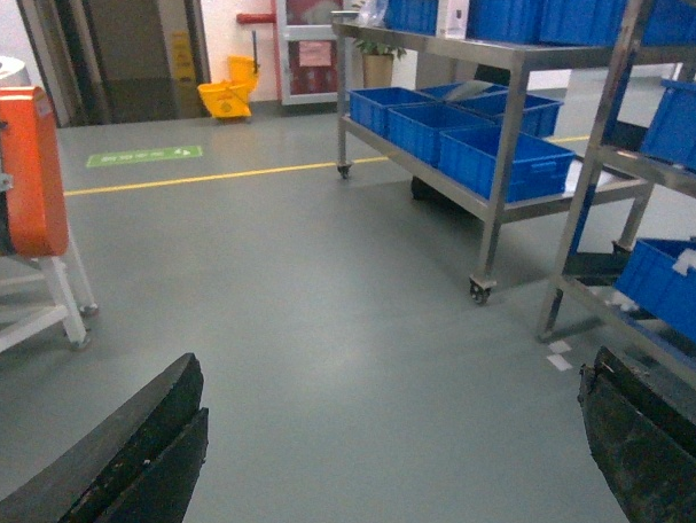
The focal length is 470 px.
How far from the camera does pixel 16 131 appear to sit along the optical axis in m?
1.11

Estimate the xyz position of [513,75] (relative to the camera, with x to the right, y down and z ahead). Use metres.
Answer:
(0.483, -0.545, 1.352)

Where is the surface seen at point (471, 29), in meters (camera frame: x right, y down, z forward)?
(0.508, -0.953, 1.901)

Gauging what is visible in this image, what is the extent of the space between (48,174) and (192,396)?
52.19 inches

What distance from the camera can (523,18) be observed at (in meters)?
1.67

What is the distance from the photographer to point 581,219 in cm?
135.9

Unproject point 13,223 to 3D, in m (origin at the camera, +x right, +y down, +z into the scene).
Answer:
(-0.793, -0.091, 1.119)

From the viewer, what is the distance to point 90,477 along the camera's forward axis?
0.219 feet

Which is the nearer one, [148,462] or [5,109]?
[148,462]

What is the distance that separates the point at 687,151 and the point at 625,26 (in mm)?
337

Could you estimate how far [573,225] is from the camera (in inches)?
53.57

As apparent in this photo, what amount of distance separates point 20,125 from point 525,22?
1613 millimetres

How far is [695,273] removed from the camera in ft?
3.87

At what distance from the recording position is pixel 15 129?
1113mm

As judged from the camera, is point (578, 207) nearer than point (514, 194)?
Yes

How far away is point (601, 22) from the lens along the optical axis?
1483 mm

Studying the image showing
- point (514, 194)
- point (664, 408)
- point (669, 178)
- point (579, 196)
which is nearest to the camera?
point (664, 408)

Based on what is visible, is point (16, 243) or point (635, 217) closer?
point (16, 243)

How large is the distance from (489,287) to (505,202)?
33.4cm

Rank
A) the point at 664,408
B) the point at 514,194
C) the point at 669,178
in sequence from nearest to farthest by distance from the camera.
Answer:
the point at 664,408, the point at 669,178, the point at 514,194

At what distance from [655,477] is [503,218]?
1603 millimetres

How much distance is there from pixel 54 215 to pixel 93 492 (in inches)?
52.69

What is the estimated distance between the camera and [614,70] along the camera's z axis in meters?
1.14
